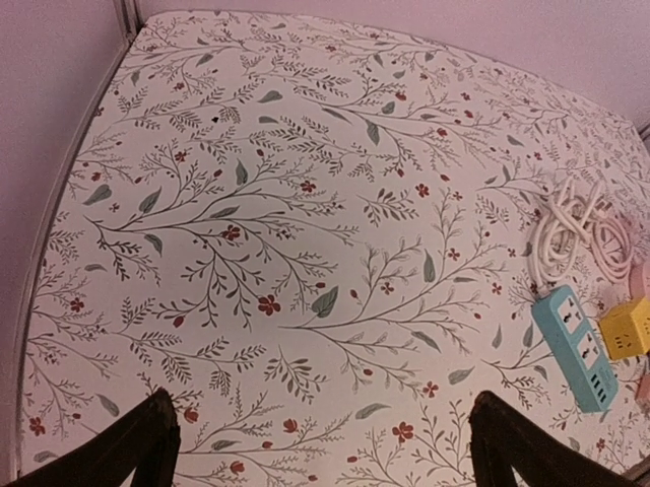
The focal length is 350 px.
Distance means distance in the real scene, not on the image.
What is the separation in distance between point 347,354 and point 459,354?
4.38 inches

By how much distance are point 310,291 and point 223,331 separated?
8.3 centimetres

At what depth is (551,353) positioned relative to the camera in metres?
0.317

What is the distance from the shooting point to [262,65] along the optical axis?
1.359 ft

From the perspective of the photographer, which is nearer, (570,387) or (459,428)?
(459,428)

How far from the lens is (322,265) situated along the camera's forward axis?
0.316 m

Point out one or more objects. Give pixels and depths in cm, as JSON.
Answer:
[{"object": "strip", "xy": [575, 343], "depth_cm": 29.4}]

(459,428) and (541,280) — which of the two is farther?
(541,280)

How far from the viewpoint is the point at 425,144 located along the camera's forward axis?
0.402 metres

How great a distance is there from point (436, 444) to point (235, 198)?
300 mm

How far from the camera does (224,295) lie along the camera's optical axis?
28.9 cm

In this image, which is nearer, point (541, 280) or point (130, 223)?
point (130, 223)

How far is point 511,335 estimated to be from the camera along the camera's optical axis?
1.045 feet

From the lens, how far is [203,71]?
1.294 feet

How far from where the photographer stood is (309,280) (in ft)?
1.011

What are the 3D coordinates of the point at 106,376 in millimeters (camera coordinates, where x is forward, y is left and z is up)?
(239, 184, -118)

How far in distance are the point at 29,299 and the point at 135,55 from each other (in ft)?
1.140

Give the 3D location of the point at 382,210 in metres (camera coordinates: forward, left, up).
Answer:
(0.352, -0.062, 0.029)
